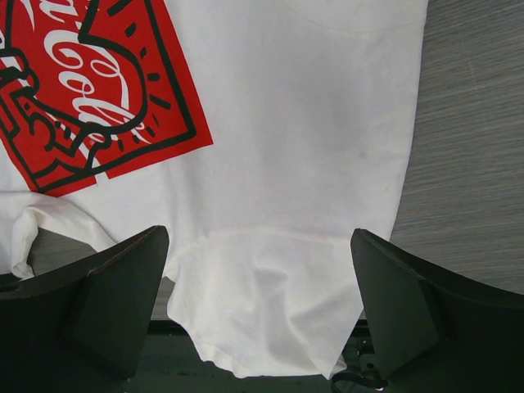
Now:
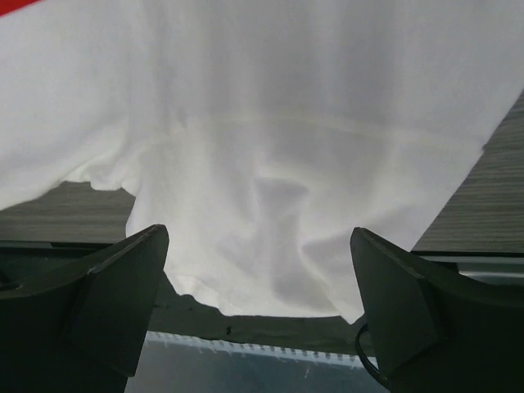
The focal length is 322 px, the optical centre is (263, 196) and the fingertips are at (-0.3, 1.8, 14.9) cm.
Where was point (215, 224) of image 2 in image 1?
[228, 302]
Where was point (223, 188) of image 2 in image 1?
[232, 276]
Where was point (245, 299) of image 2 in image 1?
[251, 360]
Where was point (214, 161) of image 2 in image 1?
[226, 258]
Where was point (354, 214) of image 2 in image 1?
[319, 292]
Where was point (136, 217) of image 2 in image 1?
[174, 297]
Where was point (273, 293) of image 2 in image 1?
[269, 354]
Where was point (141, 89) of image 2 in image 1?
[181, 216]
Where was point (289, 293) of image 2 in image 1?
[281, 354]
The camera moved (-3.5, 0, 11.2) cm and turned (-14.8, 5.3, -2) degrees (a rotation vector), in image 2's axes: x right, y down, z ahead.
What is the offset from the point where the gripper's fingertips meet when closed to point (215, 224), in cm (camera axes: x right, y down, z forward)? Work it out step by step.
Match in image 1: (228, 302)
Lens distortion: small
With the camera's turn undone = (228, 302) rotated by (14.8, -5.3, 2) degrees = (198, 214)
Parallax in x = 198 − 215 = -17 px
Pixels from centre = 198 − 263 = -65 px
Depth = (focal length × move right − pixels from centre × move ahead) / parallax = (322 × (-3.5) − (-65) × 11.2) / (-17) = (-1127 − (-728)) / (-17) = -399 / (-17) = 23.5 cm
Right of the camera = (x − centre x) × depth / focal length = (215 − 263) × 23.5 / 322 = -3.5 cm
Down from the camera = (y − centre y) × depth / focal length = (224 − 196) × 23.5 / 322 = 2.0 cm
Offset = (right, down, depth) − fingertips = (-3.5, 2.0, 23.5) − (-0.3, 1.8, 14.9) = (-3.2, 0.2, 8.6) cm
Would the fingertips close on that exact spot? no
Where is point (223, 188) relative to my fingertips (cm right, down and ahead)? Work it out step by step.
Match in image 1: (232, 276)
Lens distortion: small, but the shift is too small to rely on once the turn is undone
Depth by eye ≈ 21.7 cm
Right of the camera = (x − centre x) × depth / focal length = (223 − 263) × 21.7 / 322 = -2.7 cm
Down from the camera = (y − centre y) × depth / focal length = (188 − 196) × 21.7 / 322 = -0.5 cm
Offset = (right, down, depth) − fingertips = (-2.7, -0.5, 21.7) − (-0.3, 1.8, 14.9) = (-2.4, -2.3, 6.8) cm
Would the fingertips close on that exact spot? no
